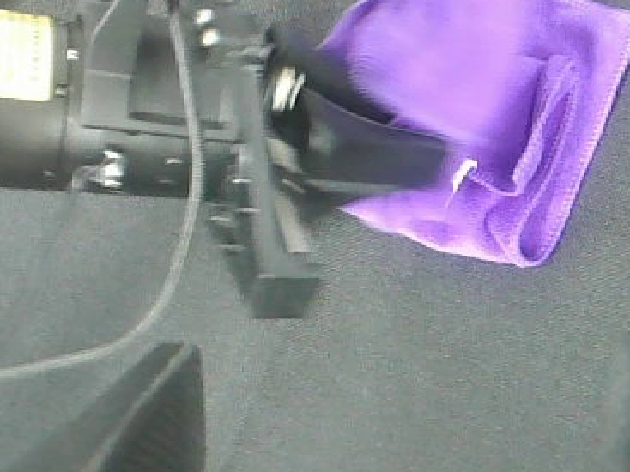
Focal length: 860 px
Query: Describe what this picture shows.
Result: A black robot arm with a gripper and a grey cable is at a folded purple cloth on a dark grey surface, with part of another dark gripper at the lower left edge.
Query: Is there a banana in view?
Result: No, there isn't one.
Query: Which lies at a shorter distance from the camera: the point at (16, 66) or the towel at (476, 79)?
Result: the point at (16, 66)
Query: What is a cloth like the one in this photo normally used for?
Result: It is normally used for wiping, cleaning or drying things.
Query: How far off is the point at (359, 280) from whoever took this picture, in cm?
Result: 43.5 centimetres
